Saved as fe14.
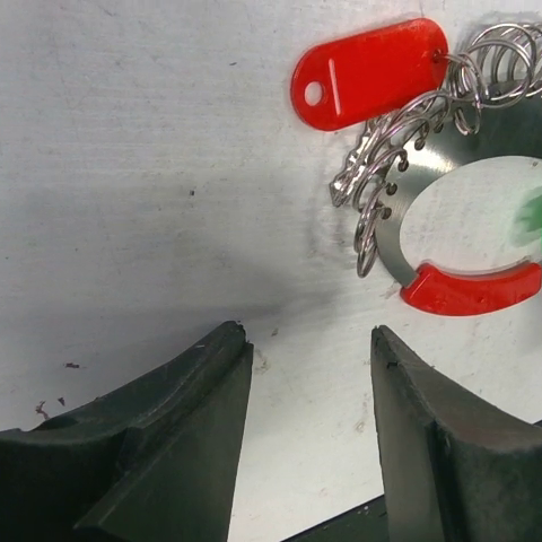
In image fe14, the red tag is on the right.
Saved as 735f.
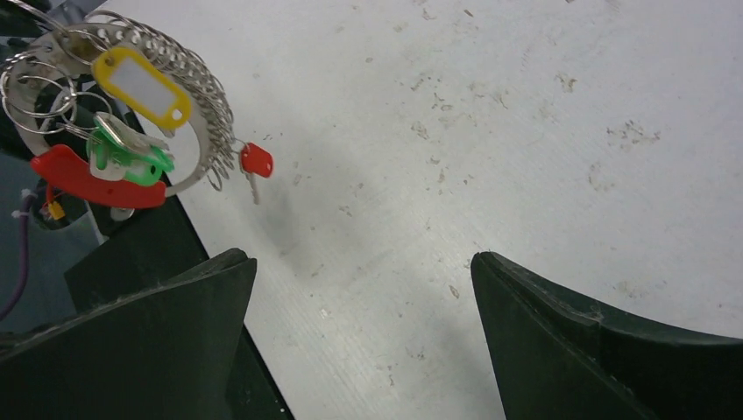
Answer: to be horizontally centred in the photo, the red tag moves right.
